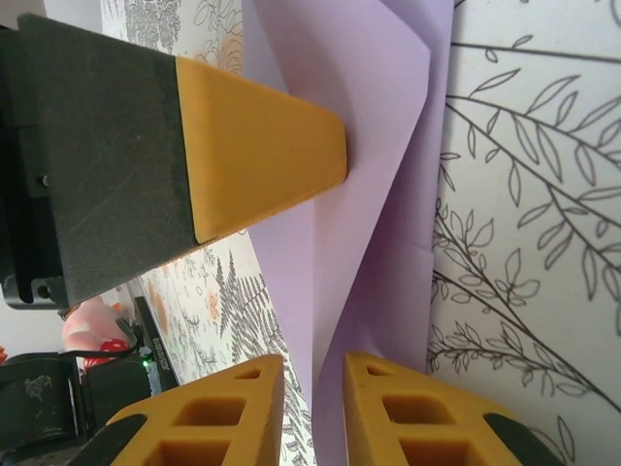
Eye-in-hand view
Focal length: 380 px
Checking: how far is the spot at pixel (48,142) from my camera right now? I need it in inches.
3.0 in

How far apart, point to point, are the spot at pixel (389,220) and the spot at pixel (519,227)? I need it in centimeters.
3.0 cm

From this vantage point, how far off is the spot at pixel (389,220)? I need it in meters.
0.090 m

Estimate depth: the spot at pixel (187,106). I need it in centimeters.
7.2 cm

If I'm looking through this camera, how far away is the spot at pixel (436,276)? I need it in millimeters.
83 mm

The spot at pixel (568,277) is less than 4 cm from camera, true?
no

